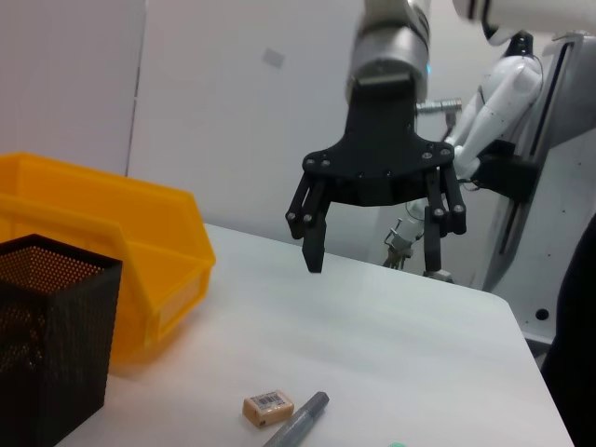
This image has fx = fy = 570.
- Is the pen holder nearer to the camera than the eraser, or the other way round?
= pen holder
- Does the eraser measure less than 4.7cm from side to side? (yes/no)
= Yes.
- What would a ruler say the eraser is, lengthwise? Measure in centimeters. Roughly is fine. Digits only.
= 4
